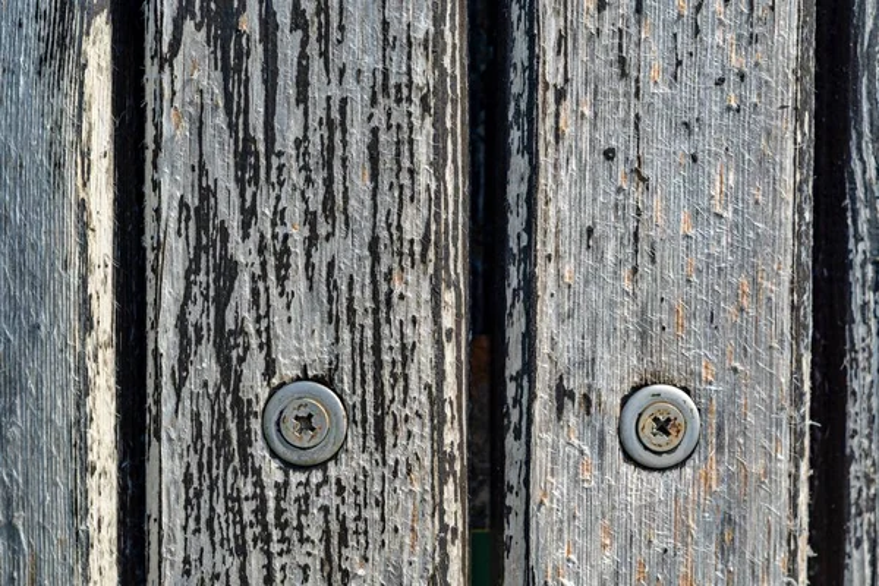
What is the depth value of the round metal washer seen at [639, 428]? Answer in centimeters. A rough figure will do. Reply in plain English. Answer: The distance between the lens and the round metal washer seen at [639, 428] is 32 centimetres.
How far off is the spot at pixel [516, 393] from whoever took this picture? Answer in centimeters. A rough figure will do. Reply in plain English. Answer: From the lens, the spot at pixel [516, 393] is about 32 centimetres away.
If I'm looking through this camera, how far away is the spot at pixel [708, 312]? Answer in centimeters. A rough figure will do. Reply in plain English. Answer: From the lens, the spot at pixel [708, 312] is about 32 centimetres away.
Can you estimate how far the spot at pixel [596, 189] is from the round metal washer seen at [639, 428]? Answer in centimeters. A rough figure will do. Reply in plain English. Answer: The segment joining the round metal washer seen at [639, 428] and the spot at pixel [596, 189] has a length of 6 centimetres.
